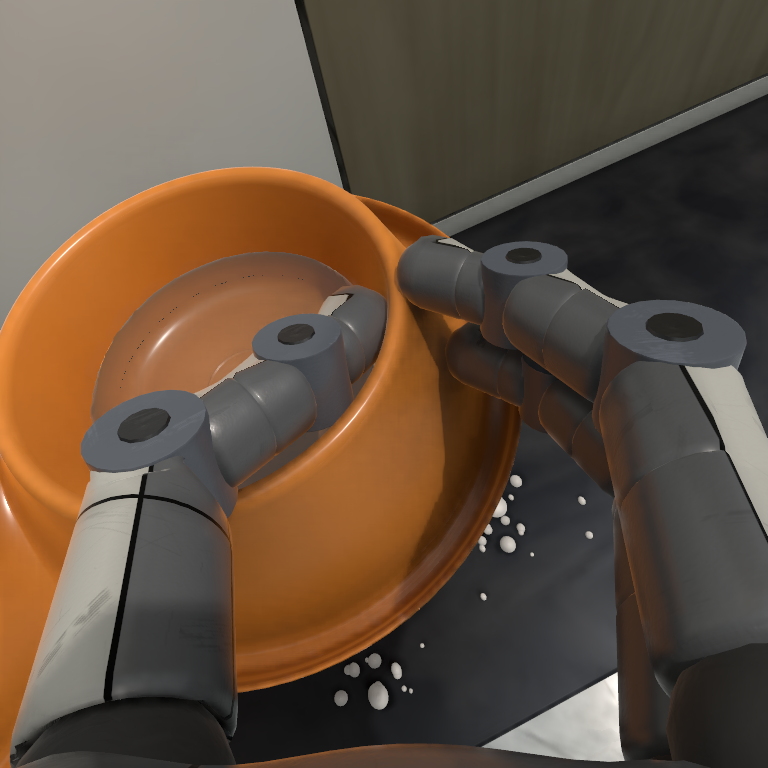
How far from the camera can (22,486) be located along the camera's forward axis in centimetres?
10.8

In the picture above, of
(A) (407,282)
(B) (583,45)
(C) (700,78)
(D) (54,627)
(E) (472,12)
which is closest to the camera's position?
(D) (54,627)

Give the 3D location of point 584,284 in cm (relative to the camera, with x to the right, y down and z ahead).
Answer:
(3.5, -1.8, 9.3)

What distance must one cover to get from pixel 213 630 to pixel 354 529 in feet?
0.177

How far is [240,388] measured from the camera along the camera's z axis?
0.093 metres

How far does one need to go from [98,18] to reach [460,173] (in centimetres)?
17.9

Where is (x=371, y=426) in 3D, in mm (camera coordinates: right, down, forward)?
(-3, 9, 106)

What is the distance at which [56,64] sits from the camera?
0.580ft

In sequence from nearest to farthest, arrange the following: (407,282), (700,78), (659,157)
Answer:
(407,282), (700,78), (659,157)

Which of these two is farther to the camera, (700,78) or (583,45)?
(700,78)

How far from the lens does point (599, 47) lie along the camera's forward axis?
26.2 centimetres

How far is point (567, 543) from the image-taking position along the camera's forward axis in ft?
0.746

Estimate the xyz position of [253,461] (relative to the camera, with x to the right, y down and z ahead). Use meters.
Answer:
(-0.023, 0.014, 0.093)

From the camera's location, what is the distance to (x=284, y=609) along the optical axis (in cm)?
11.9

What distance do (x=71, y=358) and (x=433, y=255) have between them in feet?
0.335

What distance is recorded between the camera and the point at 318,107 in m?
0.226

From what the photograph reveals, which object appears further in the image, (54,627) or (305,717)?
(305,717)

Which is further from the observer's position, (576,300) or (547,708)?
(547,708)

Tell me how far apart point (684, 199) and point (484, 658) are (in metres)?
0.281

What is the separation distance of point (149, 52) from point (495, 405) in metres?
0.172

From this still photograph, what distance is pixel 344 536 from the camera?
0.113 metres

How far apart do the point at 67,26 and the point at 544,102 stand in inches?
8.53

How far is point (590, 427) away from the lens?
97mm
